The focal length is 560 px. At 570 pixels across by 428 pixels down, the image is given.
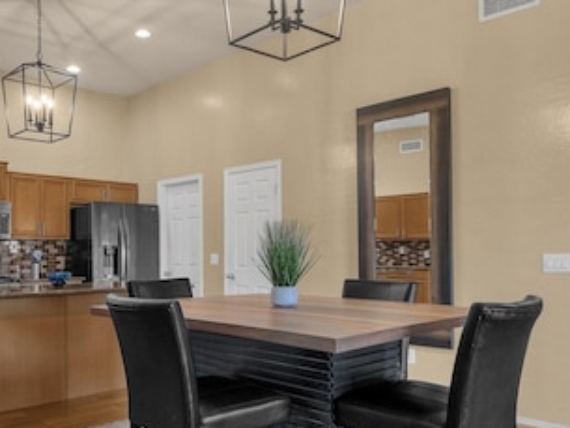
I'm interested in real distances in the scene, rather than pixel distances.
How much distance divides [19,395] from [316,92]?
11.2 ft

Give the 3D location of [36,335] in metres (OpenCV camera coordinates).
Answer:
(-1.83, 0.89, 3.89)

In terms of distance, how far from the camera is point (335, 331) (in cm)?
176

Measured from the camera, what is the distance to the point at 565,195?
3637 millimetres

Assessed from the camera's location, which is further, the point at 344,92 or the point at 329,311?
the point at 344,92

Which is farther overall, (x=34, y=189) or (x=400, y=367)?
(x=34, y=189)

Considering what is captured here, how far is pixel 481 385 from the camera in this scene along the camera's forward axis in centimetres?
176

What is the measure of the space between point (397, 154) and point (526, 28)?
1.13 metres

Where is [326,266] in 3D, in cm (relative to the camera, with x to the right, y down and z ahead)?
(33, 46, 483)

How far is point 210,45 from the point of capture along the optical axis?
18.4ft

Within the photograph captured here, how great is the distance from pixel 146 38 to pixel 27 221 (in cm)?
242

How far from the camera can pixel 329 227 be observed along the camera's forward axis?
4.84 m

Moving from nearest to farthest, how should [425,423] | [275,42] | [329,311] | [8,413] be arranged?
[425,423] < [329,311] < [8,413] < [275,42]

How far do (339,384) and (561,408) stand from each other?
7.35 feet

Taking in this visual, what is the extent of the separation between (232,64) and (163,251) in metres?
2.31

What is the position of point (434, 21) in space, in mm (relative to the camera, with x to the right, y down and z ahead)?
(1048, -1372, 4294)

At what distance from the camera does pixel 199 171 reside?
6.12 m

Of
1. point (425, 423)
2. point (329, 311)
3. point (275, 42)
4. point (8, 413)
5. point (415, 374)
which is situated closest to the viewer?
point (425, 423)

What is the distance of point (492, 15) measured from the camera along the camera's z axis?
4.01m

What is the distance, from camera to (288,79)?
5.24 meters

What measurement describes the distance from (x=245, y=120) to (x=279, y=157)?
2.06ft

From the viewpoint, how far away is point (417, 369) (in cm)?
430
